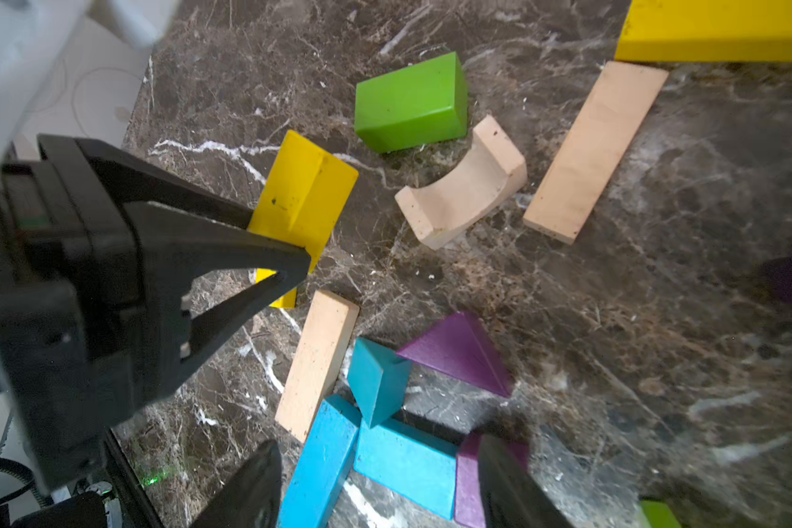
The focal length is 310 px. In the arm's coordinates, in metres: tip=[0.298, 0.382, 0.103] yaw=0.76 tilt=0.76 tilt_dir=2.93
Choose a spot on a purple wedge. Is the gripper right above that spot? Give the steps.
Purple wedge: pixel (461, 352)
Spot straight below the gripper: (456, 396)
Error right in the picture ≈ 0.011 m
Error up in the picture ≈ 0.025 m
Picture right, in the arm's axes = (cos(yaw), sin(yaw)) = (cos(0.76), sin(0.76)) = (0.725, 0.689)
Picture up, in the arm's axes = (-sin(yaw), cos(yaw)) = (-0.689, 0.725)
Move = error right × picture right + error up × picture up = 0.011 × (0.725, 0.689) + 0.025 × (-0.689, 0.725) = (-0.009, 0.026) m
Goal = tip + move = (0.298, 0.382) + (-0.009, 0.026) = (0.289, 0.408) m
Distance to move = √((-0.009)² + 0.026²) = 0.028 m
Lined up (within 0.02 m)? 0.028 ≥ 0.02, so no
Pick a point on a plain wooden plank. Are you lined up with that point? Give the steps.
Plain wooden plank: pixel (596, 149)
Spot straight below the gripper: (456, 396)
Error right in the picture ≈ 0.071 m
Error up in the picture ≈ 0.110 m
Picture right, in the arm's axes = (cos(yaw), sin(yaw)) = (cos(0.76), sin(0.76)) = (0.725, 0.689)
Picture up, in the arm's axes = (-sin(yaw), cos(yaw)) = (-0.689, 0.725)
Move = error right × picture right + error up × picture up = 0.071 × (0.725, 0.689) + 0.110 × (-0.689, 0.725) = (-0.024, 0.129) m
Goal = tip + move = (0.298, 0.382) + (-0.024, 0.129) = (0.274, 0.511) m
Distance to move = √((-0.024)² + 0.129²) = 0.131 m
Lined up (within 0.02 m)? 0.131 ≥ 0.02, so no
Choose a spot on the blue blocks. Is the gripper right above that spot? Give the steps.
Blue blocks: pixel (404, 463)
Spot straight below the gripper: (456, 396)
Error right in the picture ≈ -0.025 m
Error up in the picture ≈ -0.032 m
Picture right, in the arm's axes = (cos(yaw), sin(yaw)) = (cos(0.76), sin(0.76)) = (0.725, 0.689)
Picture up, in the arm's axes = (-sin(yaw), cos(yaw)) = (-0.689, 0.725)
Move = error right × picture right + error up × picture up = -0.025 × (0.725, 0.689) + (-0.032) × (-0.689, 0.725) = (0.004, -0.040) m
Goal = tip + move = (0.298, 0.382) + (0.004, -0.040) = (0.302, 0.342) m
Distance to move = √(0.004² + (-0.040)²) = 0.040 m
Lined up (within 0.02 m)? 0.040 ≥ 0.02, so no
